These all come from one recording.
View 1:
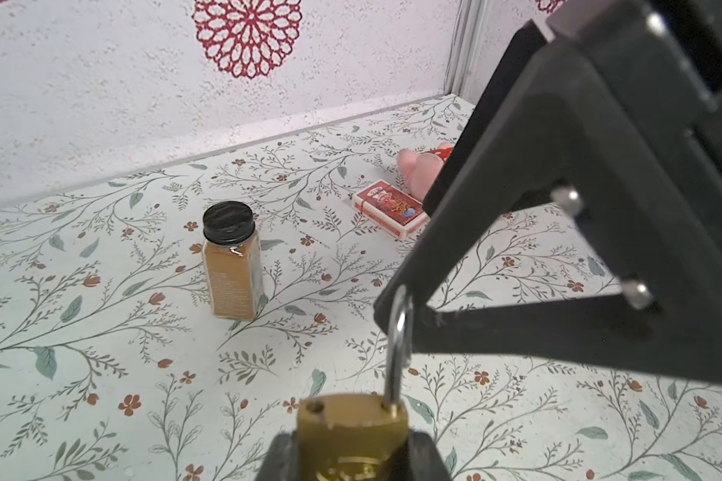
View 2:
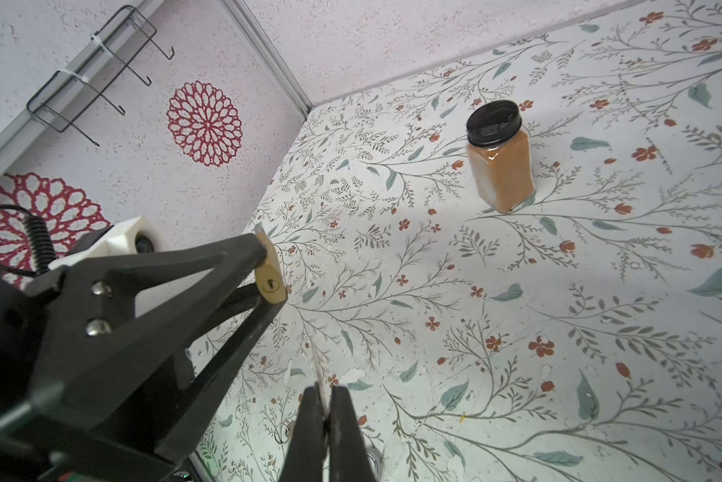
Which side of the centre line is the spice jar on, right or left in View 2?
right
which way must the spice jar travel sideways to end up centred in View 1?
right
